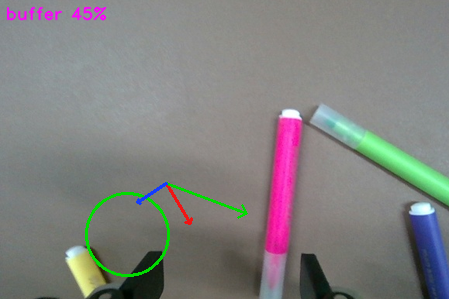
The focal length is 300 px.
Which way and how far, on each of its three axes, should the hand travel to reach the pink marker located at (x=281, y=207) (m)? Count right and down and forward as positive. [0.031, -0.028, 0.043]
